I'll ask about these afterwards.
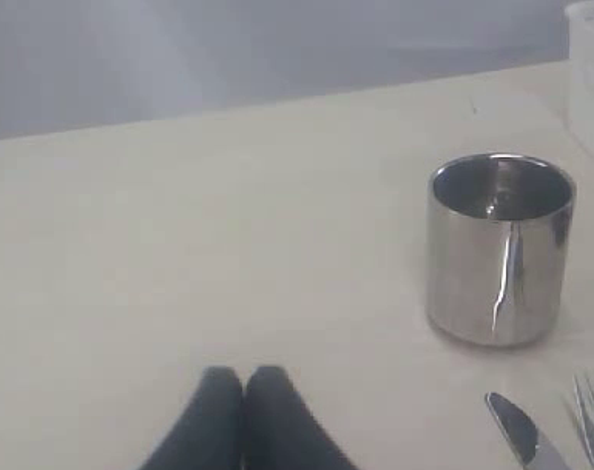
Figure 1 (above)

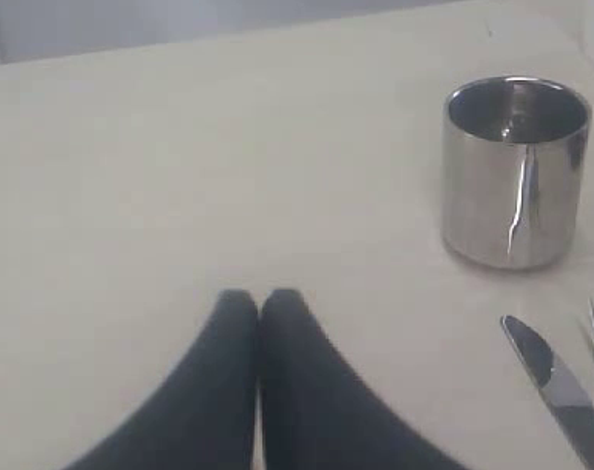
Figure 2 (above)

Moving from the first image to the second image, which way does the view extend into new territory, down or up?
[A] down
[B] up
A

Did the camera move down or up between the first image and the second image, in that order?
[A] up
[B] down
B

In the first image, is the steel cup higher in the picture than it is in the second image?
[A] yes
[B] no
B

